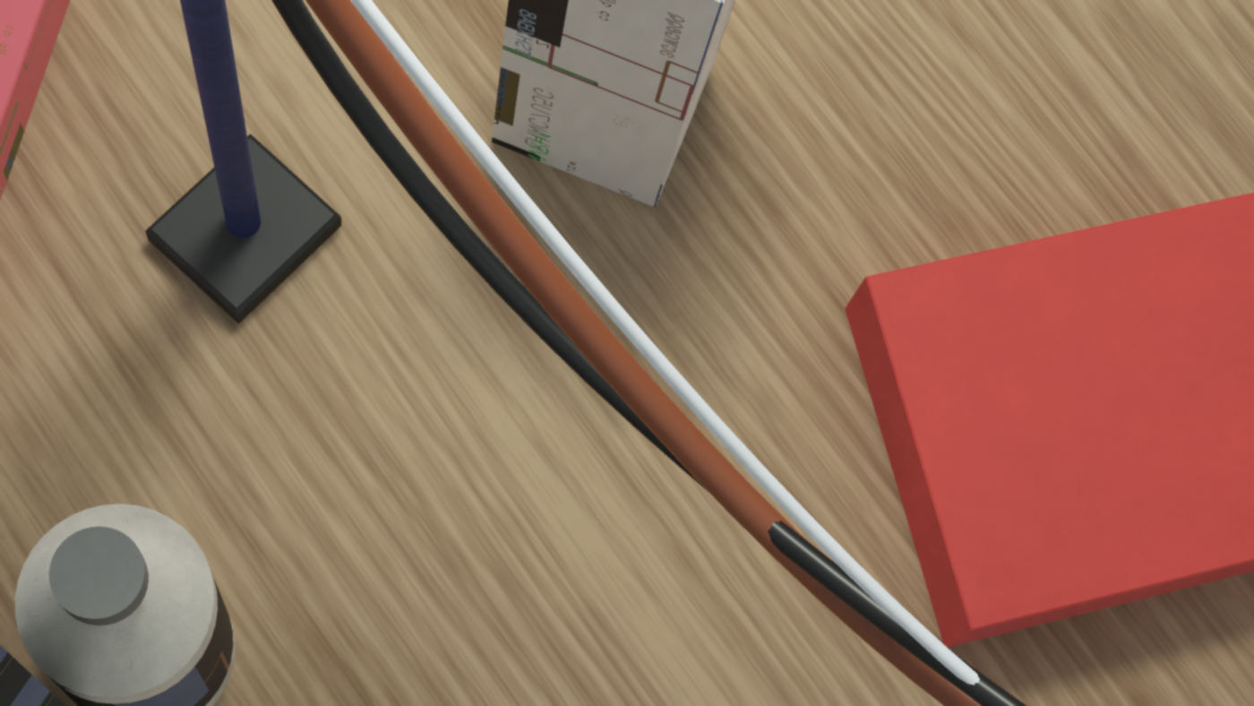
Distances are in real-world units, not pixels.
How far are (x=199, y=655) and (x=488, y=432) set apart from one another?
180 millimetres

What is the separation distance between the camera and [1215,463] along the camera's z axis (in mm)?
875

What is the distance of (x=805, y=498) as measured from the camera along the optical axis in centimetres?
89.9

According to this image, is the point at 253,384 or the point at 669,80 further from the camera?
the point at 253,384

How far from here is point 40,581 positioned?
28.77 inches

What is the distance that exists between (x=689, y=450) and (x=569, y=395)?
0.774 ft

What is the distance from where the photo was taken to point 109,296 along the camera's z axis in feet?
2.930

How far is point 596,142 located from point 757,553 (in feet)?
0.587

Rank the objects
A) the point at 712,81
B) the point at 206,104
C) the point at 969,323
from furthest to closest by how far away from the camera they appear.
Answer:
the point at 712,81
the point at 969,323
the point at 206,104

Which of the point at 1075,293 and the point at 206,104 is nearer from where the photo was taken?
the point at 206,104

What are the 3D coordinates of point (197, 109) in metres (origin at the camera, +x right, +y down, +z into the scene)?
(-0.180, -0.102, 0.920)

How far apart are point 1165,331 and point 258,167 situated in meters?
0.376

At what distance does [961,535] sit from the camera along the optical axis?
33.69 inches

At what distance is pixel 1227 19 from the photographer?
0.983m

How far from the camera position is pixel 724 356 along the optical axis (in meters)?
0.913

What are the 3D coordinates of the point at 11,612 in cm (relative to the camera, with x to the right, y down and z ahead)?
(-23.9, 10.1, 85.3)

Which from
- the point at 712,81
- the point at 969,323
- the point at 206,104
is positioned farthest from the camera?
the point at 712,81

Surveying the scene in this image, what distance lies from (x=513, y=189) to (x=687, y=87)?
0.212 metres

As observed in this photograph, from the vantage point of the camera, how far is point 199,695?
809mm

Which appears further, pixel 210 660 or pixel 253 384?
pixel 253 384

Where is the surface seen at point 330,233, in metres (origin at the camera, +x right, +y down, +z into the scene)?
(-0.122, -0.049, 0.905)

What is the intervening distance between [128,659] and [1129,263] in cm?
43.0

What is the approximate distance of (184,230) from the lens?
889mm
